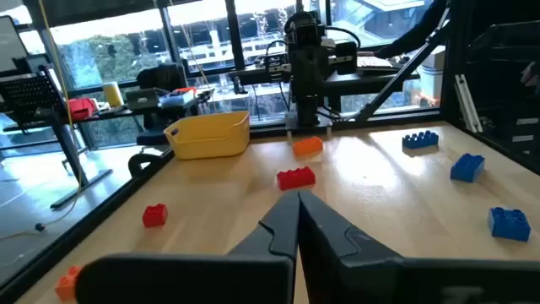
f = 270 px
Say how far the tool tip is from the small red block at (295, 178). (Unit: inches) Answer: The gap between the jaw tips and the small red block at (295, 178) is about 15.2 in.
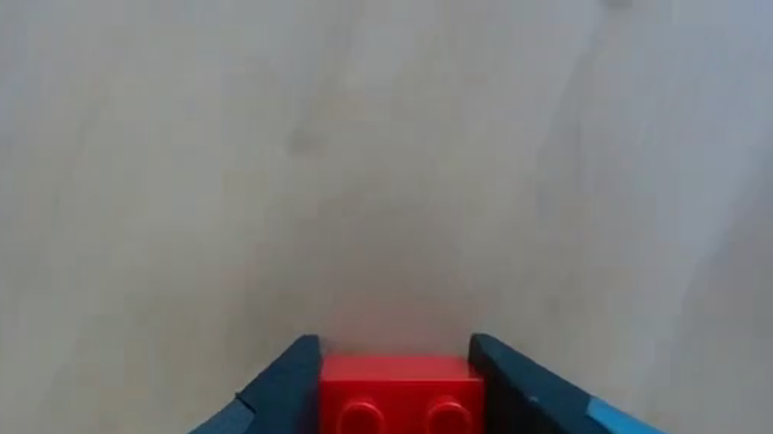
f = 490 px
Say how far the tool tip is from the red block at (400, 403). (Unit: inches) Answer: The gap between the jaw tips and the red block at (400, 403) is about 0.9 in.
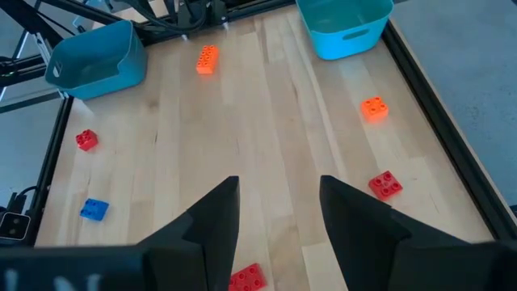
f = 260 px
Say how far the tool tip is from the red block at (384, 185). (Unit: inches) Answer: The gap between the jaw tips and the red block at (384, 185) is about 12.7 in.
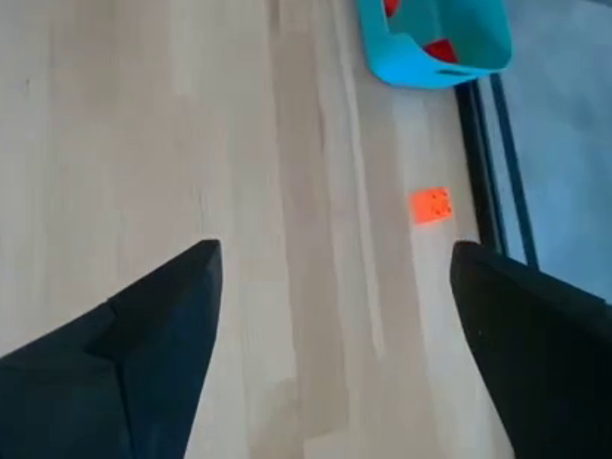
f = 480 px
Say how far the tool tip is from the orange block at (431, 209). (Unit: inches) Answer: The gap between the jaw tips and the orange block at (431, 209) is about 15.7 in.
